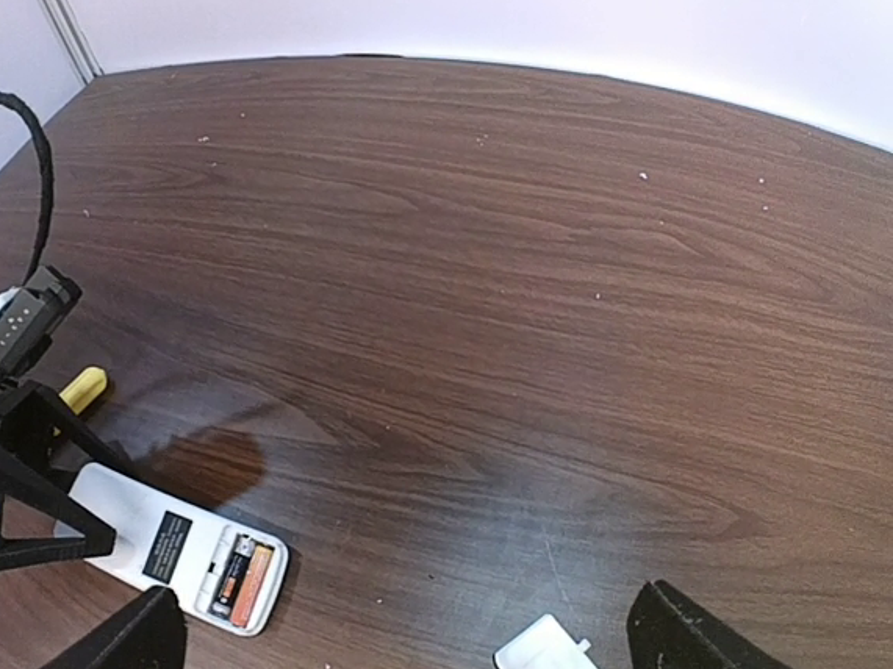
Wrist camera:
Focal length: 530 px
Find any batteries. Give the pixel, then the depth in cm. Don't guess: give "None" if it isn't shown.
<243, 577>, 23.7 cm

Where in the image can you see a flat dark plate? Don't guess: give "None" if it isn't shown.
None

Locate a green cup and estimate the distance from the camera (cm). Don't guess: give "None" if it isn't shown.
None

